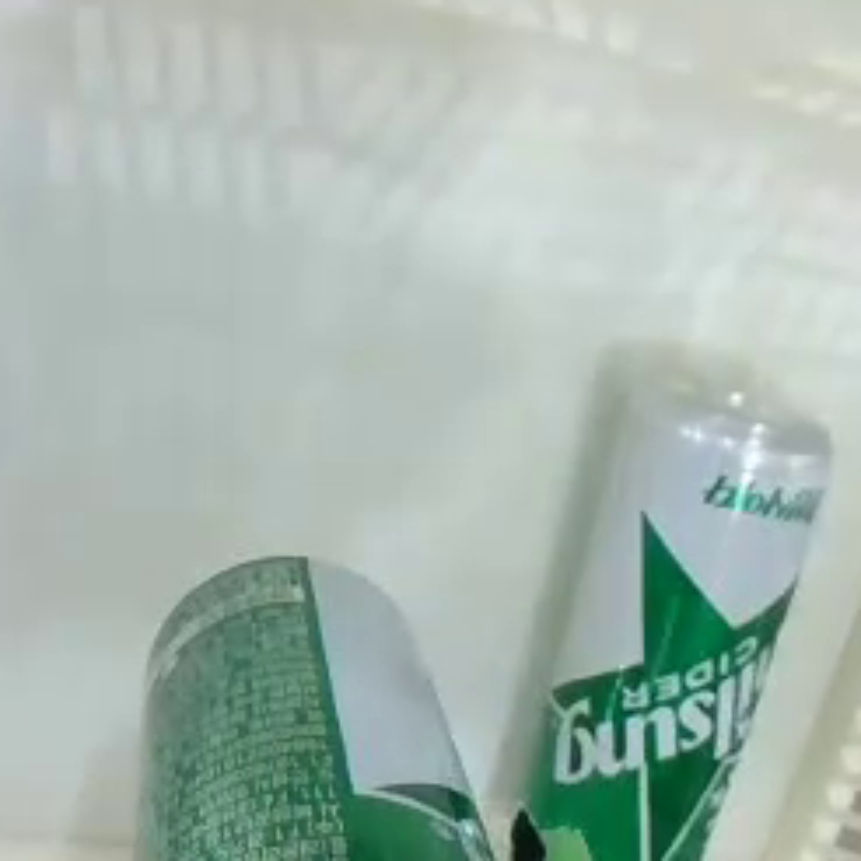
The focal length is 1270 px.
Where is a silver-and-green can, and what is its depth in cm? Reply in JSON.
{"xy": [715, 488], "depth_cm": 27.1}
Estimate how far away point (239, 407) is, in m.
0.306
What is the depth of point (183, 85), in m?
0.278
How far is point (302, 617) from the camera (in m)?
0.184
